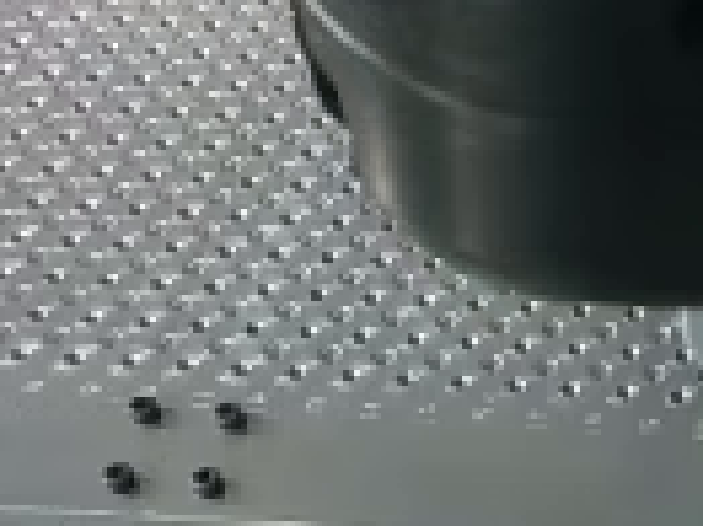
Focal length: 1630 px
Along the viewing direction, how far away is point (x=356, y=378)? That's 0.601 m.
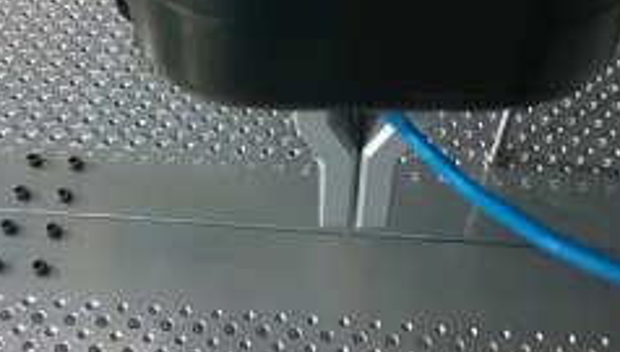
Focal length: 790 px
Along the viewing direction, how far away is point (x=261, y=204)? That's 0.556 m.
